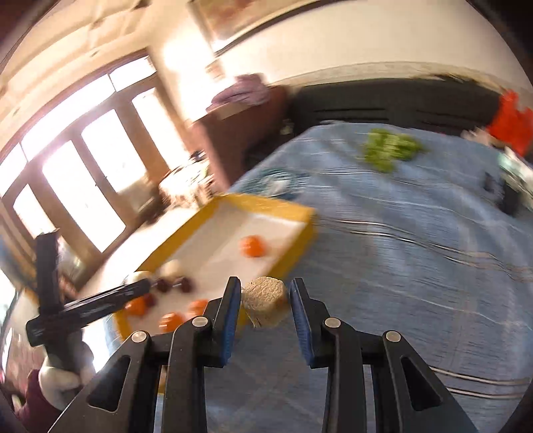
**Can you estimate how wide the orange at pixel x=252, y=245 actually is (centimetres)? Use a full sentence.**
The orange at pixel x=252, y=245 measures 3.6 cm across.

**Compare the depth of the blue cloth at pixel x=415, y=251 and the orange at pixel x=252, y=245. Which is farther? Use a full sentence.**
Of the blue cloth at pixel x=415, y=251 and the orange at pixel x=252, y=245, the more remote from the camera is the orange.

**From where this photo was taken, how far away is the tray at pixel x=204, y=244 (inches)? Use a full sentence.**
Relative to the camera, the tray at pixel x=204, y=244 sits at a depth of 14.4 in.

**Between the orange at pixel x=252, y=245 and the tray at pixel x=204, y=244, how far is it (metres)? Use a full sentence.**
The real-world distance between the tray at pixel x=204, y=244 and the orange at pixel x=252, y=245 is approximately 0.121 m.

